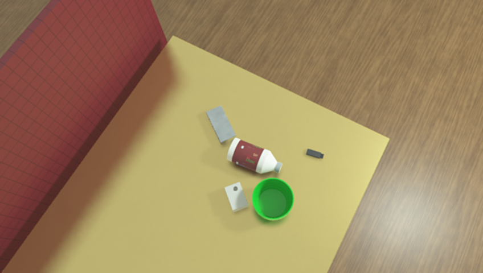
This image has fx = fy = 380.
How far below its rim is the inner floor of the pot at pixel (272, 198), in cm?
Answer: 6.9
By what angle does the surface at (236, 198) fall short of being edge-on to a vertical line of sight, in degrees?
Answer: 90
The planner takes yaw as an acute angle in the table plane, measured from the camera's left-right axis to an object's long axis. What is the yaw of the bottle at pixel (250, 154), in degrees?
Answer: 23
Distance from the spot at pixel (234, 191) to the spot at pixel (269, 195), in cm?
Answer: 10.2
